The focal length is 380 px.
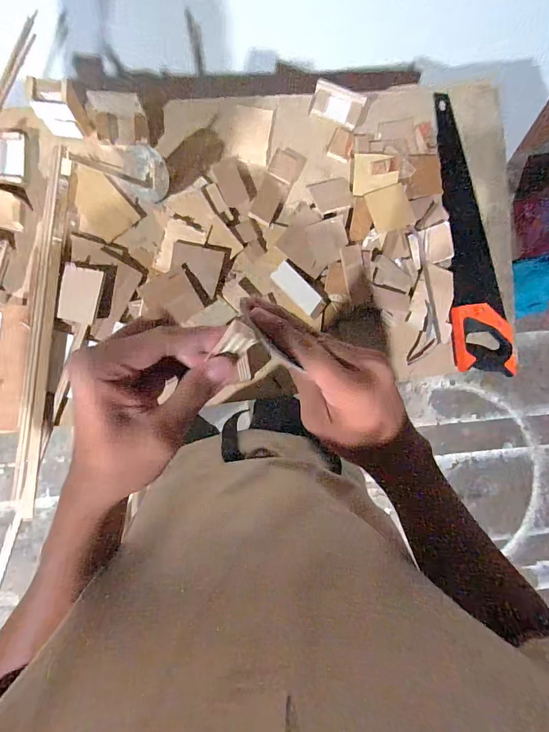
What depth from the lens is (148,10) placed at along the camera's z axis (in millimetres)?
921

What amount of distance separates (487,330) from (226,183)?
0.549 metres

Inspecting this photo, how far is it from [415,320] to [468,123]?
1.196ft

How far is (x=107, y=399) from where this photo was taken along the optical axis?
223 millimetres

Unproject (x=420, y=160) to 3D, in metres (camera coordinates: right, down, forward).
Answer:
(0.260, -0.366, 0.686)

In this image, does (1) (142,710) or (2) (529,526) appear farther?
(2) (529,526)

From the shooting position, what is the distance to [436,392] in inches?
60.10

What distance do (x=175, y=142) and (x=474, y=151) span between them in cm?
53.6

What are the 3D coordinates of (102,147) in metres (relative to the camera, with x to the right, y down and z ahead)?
(-0.285, -0.363, 0.638)

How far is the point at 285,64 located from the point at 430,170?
0.611 meters

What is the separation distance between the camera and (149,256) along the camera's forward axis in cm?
64.9

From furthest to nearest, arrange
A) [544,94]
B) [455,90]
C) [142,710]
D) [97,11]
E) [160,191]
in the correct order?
[544,94], [97,11], [455,90], [160,191], [142,710]

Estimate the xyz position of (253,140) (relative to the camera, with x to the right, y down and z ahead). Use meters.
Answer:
(-0.035, -0.387, 0.661)

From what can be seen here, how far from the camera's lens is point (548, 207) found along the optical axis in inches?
57.43

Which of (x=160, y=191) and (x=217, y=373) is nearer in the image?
(x=217, y=373)

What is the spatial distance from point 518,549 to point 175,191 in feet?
6.071

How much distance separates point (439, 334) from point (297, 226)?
0.327 meters

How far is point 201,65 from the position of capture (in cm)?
100.9

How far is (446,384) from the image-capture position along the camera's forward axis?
1.512m

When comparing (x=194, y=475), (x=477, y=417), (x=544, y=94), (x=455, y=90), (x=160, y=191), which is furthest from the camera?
(x=477, y=417)

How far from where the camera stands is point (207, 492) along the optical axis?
36.5 centimetres

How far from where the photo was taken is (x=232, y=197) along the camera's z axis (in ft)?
2.154

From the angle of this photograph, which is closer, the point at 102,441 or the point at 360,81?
the point at 102,441
